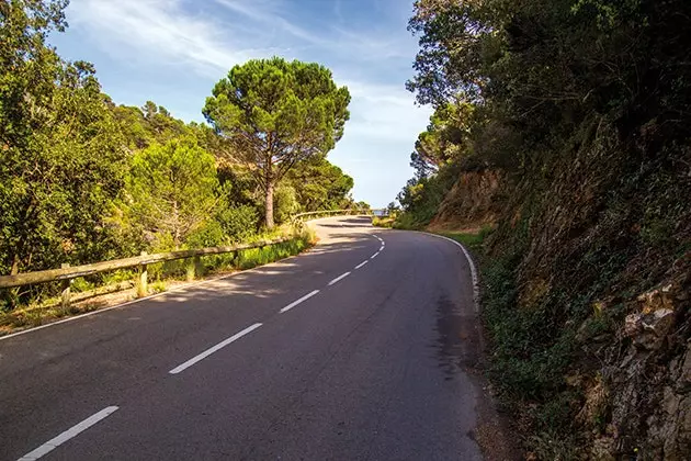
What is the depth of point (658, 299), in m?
3.498
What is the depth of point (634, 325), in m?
3.488
